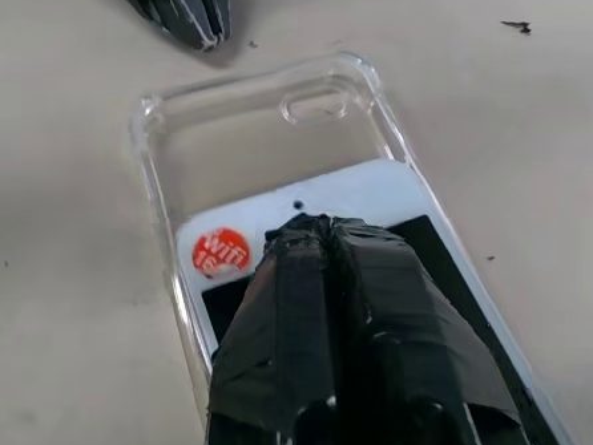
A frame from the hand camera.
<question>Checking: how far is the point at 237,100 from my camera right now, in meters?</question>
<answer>0.120 m</answer>
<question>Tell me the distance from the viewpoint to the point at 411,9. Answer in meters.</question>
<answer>0.136 m</answer>
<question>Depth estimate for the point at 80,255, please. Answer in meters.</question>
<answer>0.103 m</answer>
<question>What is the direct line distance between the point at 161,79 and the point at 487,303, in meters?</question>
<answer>0.085 m</answer>
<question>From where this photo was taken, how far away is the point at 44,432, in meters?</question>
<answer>0.091 m</answer>
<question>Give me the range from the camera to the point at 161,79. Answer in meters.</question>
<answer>0.119 m</answer>
